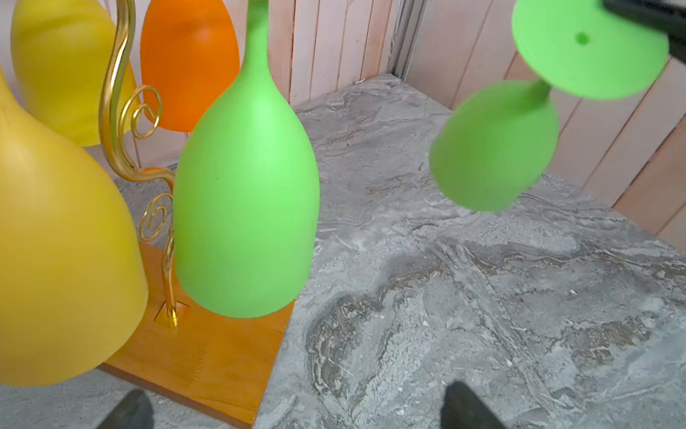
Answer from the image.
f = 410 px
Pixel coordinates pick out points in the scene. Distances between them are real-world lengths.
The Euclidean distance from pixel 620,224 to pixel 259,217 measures 61.5 centimetres.
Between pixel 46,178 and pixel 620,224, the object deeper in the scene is pixel 620,224.
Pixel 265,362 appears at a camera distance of 36.8 centimetres.
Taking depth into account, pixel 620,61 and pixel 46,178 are 25.7 centimetres apart.
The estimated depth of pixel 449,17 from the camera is 73.7 centimetres.
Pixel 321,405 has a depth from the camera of 37.6 centimetres.
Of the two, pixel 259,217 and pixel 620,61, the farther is pixel 620,61.
